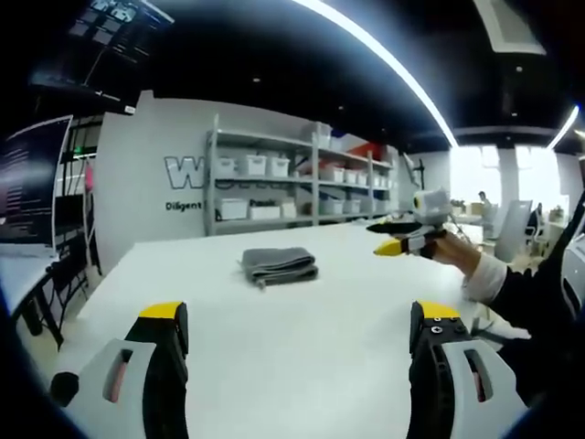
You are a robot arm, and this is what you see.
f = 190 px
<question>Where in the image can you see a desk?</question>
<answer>302,366</answer>
